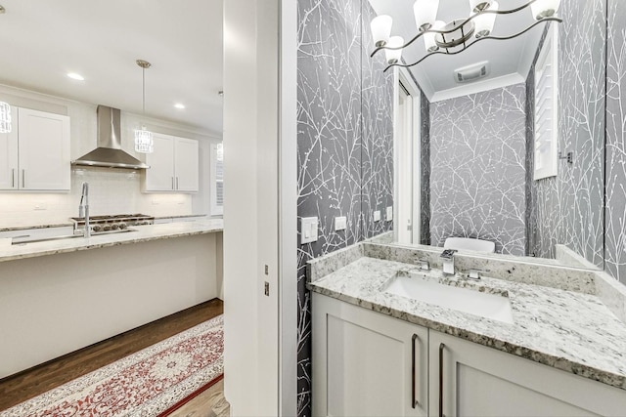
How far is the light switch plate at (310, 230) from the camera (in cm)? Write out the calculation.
Opposite edges: (309, 216), (309, 243)
Real size ~ 11.9 cm
Apparent size = 243 - 216 = 27 px
Focal length ~ 250 px
Depth = focal length * real size / apparent size = 250 * 11.9 / 27 = 110.2 cm
